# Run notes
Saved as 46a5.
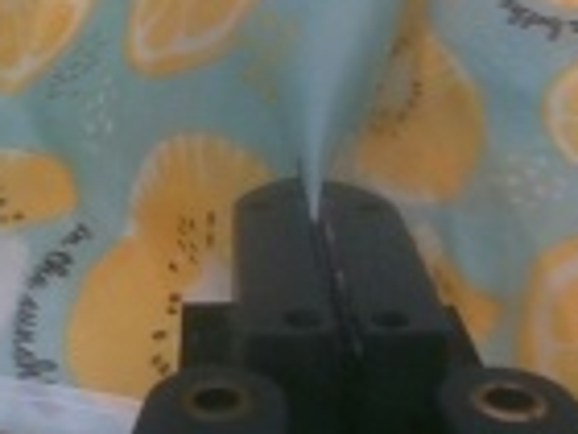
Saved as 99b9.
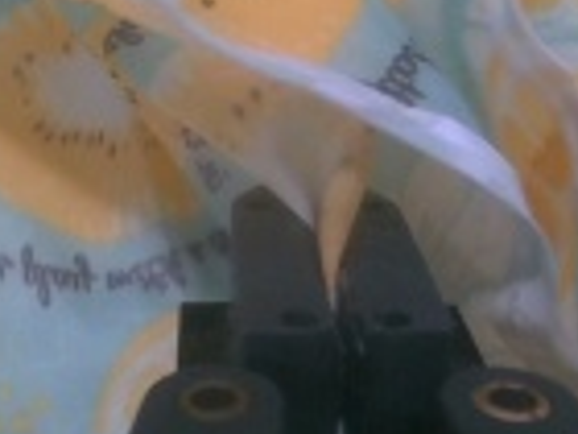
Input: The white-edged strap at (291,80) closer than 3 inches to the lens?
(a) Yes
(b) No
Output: b
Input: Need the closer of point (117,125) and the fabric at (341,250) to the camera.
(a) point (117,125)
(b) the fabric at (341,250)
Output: b
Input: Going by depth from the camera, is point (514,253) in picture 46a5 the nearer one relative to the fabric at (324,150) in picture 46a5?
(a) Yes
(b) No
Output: b
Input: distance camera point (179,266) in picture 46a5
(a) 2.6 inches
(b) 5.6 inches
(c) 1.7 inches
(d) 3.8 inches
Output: b
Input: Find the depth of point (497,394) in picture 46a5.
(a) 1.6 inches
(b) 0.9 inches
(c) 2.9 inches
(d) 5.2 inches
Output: c
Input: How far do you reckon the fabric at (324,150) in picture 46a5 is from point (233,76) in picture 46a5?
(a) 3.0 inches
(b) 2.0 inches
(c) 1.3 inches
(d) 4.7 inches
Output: c
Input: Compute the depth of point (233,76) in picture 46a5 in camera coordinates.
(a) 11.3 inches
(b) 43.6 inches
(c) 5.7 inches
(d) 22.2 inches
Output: c
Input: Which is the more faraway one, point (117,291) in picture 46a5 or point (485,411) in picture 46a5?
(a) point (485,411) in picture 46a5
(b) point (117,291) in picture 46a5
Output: b
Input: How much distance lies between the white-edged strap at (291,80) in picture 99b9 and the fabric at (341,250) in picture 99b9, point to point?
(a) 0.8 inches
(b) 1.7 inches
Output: a
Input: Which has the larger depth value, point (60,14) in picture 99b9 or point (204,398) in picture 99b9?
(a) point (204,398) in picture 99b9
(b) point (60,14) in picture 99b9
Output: b
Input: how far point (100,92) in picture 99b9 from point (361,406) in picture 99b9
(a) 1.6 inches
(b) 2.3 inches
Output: b
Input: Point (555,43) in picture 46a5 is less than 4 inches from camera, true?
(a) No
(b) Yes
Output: a
